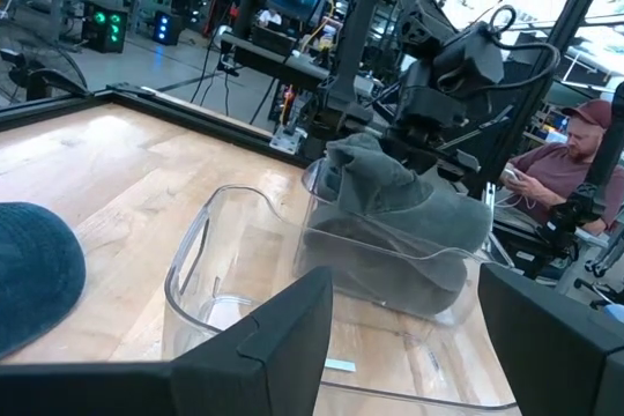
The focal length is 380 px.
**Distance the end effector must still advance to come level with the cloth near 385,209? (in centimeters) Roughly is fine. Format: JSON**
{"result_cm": 24}

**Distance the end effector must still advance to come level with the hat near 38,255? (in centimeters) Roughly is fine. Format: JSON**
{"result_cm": 14}

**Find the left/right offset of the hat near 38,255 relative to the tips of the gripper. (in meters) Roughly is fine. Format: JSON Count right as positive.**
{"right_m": -0.24}

